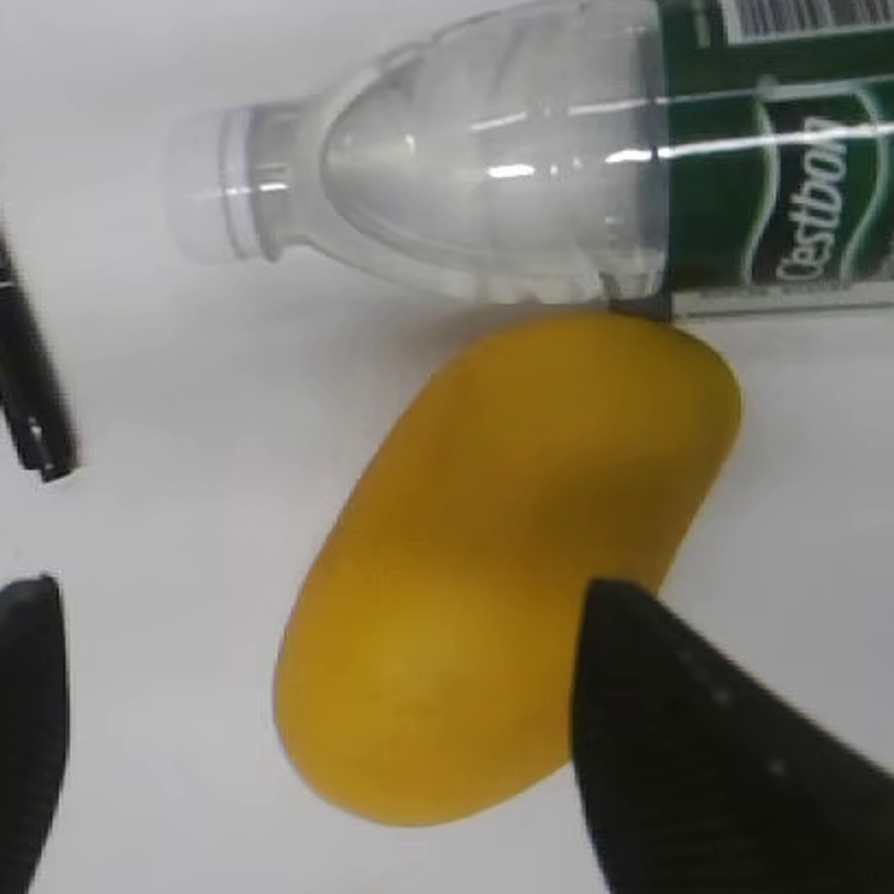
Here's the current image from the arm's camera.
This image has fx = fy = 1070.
> In which lateral direction, left or right, does the bottle at pixel (759, 136) sit relative to the gripper?
Right.
> Figure out if the end effector must move up or down in its own image frame to point at the bottle at pixel (759, 136).
Up.
> How far back from the lens is the bottle at pixel (759, 136)?
About 179 mm.
